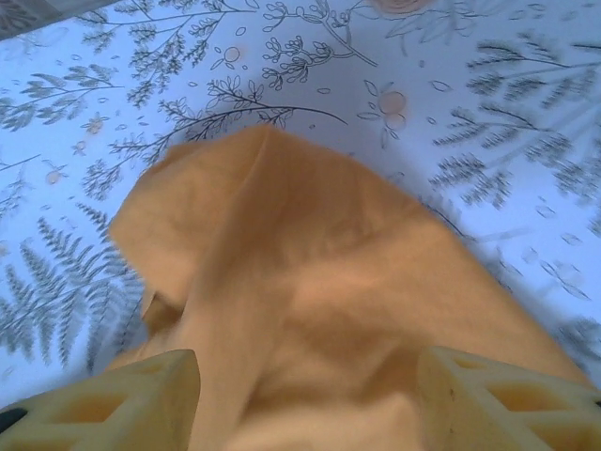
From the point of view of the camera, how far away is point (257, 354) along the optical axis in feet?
0.505

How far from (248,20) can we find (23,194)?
0.178 m

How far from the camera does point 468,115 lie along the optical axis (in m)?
0.174

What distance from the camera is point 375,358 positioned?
0.509 feet

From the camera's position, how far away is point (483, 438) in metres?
0.062

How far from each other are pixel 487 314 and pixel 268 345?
94 millimetres

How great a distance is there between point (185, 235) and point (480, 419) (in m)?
0.131

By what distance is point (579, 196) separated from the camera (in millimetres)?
161

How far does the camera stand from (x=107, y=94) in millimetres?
222

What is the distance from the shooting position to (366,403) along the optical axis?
0.148 meters

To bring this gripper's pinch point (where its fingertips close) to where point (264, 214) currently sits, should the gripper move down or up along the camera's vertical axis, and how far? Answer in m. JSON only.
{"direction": "up", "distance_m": 0.040}

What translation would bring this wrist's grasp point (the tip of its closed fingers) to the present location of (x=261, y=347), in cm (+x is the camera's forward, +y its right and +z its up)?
(6.1, -1.9, -1.6)

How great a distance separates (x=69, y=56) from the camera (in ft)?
0.757

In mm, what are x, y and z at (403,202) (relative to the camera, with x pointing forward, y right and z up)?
(165, 45, 10)

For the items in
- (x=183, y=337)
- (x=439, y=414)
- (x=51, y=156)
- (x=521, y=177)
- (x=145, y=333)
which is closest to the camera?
(x=439, y=414)

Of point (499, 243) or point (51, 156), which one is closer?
point (499, 243)

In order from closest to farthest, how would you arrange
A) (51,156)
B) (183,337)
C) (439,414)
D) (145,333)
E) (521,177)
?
(439,414)
(183,337)
(521,177)
(145,333)
(51,156)

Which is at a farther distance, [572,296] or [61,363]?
[61,363]

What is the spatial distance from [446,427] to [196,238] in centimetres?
11.9

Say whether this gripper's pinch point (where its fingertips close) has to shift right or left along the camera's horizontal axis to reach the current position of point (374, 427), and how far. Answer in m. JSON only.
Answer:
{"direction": "right", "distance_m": 0.028}

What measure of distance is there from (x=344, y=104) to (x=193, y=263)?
0.108 metres

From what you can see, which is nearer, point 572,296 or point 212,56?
point 572,296

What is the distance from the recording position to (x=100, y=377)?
7.5 centimetres

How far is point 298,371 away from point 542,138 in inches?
5.96

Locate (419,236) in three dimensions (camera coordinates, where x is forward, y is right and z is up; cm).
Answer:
(16.1, 5.1, -0.5)

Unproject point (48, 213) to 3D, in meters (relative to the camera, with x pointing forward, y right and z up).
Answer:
(0.225, -0.158, 0.007)

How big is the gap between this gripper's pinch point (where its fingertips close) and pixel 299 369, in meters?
0.067
